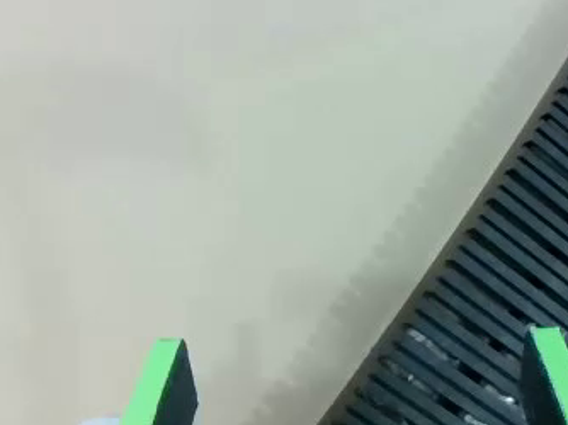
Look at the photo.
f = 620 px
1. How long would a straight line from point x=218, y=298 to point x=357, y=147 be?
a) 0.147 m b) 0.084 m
b
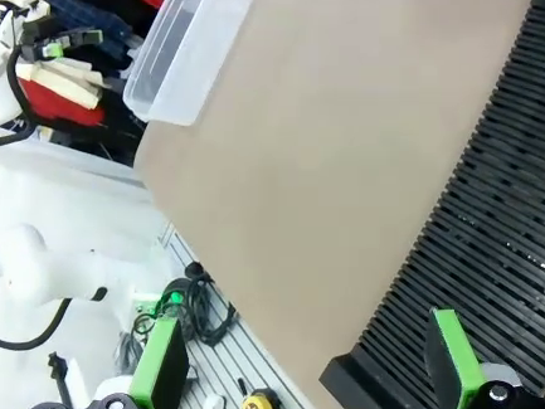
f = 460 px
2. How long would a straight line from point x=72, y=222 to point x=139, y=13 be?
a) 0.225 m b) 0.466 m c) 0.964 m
c
